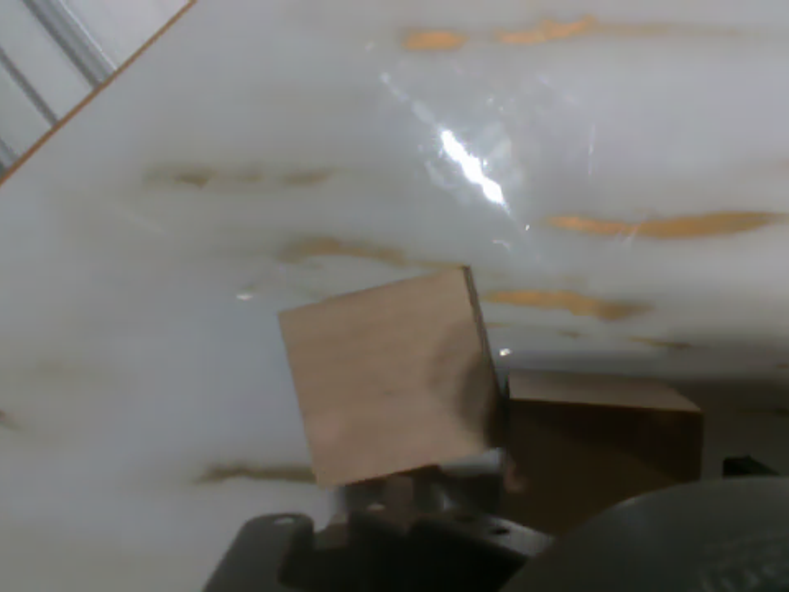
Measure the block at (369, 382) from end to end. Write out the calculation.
True size ~ 5.2 cm
Opposite edges: (298, 399), (491, 355)
Size in pixels = sqrt((491 - 298)**2 + (399 - 355)**2) = 198 px
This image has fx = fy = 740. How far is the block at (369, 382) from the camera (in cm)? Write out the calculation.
Depth = focal length * true size / size in pixels = 740 * 5.2 / 198 = 19.4 cm
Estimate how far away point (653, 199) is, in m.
0.232
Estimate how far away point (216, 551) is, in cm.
25.0
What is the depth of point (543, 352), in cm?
23.8
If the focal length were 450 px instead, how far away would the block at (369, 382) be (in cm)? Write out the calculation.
Depth = focal length * true size / size in pixels = 450 * 5.2 / 198 = 11.8 cm
